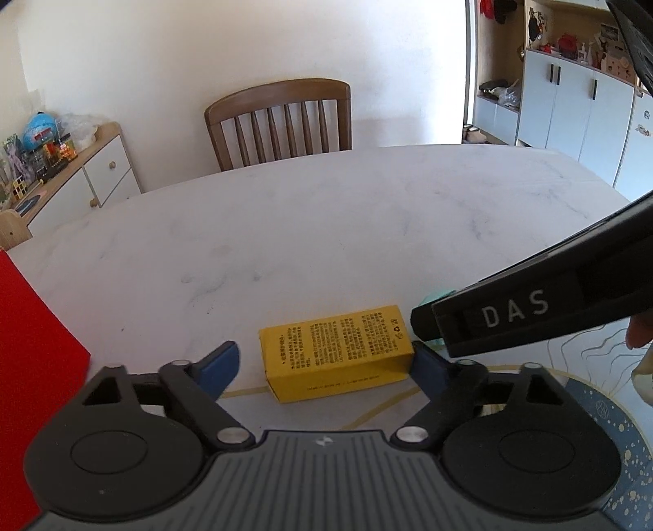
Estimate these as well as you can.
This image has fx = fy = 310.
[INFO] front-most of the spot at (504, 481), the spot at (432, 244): The spot at (504, 481)
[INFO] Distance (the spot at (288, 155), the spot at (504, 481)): 103.7 centimeters
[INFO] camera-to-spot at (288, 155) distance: 97.1 centimeters
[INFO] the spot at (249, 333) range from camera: 18.9 centimeters
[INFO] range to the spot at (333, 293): 20.8 centimeters
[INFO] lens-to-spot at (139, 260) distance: 25.9 centimeters
